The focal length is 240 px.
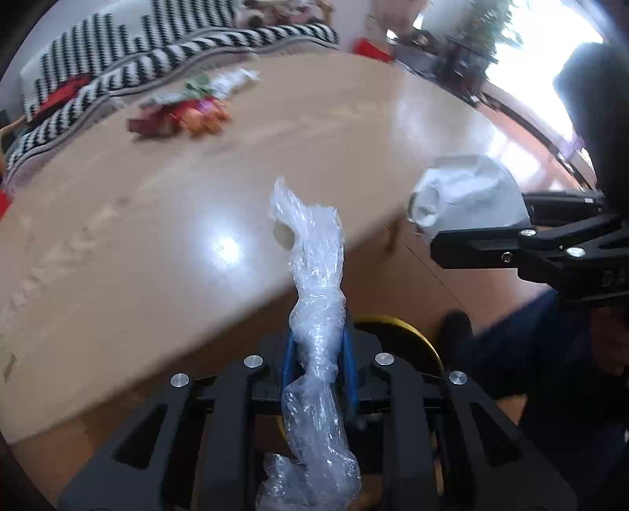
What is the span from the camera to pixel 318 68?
41.0 cm

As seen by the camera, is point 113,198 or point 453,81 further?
point 453,81

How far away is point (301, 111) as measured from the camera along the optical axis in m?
0.280

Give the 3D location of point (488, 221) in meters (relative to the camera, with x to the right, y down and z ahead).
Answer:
(0.084, -0.016, 0.094)

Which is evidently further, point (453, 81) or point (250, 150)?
point (453, 81)

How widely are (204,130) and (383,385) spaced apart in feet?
1.011

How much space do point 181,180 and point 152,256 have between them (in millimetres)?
85

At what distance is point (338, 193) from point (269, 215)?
6.3 centimetres

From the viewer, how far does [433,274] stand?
68.4 cm

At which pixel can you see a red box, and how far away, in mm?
(157, 119), 229 mm

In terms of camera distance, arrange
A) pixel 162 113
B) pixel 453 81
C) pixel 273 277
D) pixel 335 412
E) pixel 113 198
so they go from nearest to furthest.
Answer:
pixel 335 412
pixel 273 277
pixel 113 198
pixel 162 113
pixel 453 81

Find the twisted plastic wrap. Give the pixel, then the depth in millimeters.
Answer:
(316, 283), 117 millimeters

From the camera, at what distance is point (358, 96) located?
32.7 centimetres

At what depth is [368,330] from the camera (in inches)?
13.98

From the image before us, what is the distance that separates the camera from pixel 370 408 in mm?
65

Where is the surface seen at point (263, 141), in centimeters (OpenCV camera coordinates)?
(-5.5, -12.2, 23.6)

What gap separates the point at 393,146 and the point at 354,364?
0.822 feet

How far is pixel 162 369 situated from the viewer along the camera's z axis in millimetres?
121

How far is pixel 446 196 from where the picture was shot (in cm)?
10.6
